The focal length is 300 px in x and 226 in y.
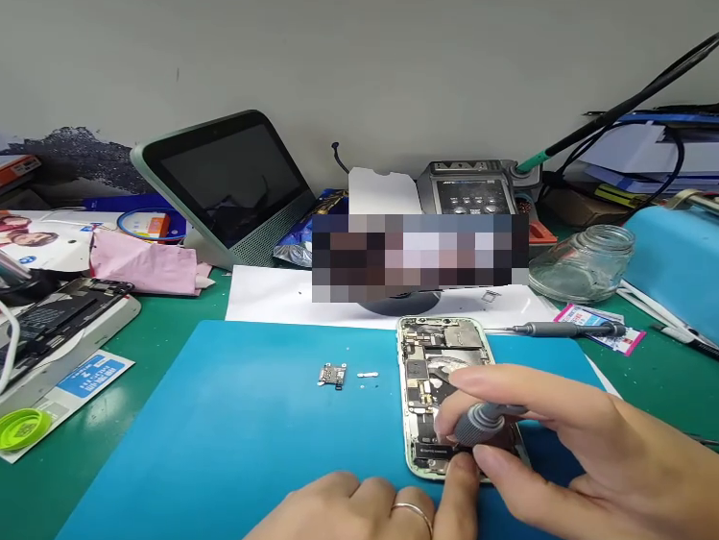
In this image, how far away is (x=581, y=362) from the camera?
0.236 meters

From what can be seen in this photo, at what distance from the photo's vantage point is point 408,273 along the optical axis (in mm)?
276

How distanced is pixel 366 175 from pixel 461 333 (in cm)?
25.6

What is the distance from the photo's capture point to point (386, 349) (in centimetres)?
23.9

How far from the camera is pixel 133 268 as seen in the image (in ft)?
0.929

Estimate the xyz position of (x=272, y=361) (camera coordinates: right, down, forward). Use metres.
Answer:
(-0.069, 0.096, 0.231)

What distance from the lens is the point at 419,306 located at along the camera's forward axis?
288 mm

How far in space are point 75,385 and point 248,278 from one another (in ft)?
0.559

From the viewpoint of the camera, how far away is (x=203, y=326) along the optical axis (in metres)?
0.263

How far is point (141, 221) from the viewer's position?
1.168 ft

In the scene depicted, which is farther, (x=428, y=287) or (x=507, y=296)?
(x=507, y=296)

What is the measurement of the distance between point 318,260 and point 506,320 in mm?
182

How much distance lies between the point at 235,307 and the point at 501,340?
238 mm

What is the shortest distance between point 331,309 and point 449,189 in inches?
7.54

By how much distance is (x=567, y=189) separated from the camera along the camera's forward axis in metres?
0.432

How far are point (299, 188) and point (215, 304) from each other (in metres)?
0.212

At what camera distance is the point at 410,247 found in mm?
278

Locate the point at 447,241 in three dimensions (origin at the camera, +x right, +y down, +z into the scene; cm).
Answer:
(8.0, -3.4, 28.2)

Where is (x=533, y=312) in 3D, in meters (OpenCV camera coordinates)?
(0.161, 0.052, 0.285)
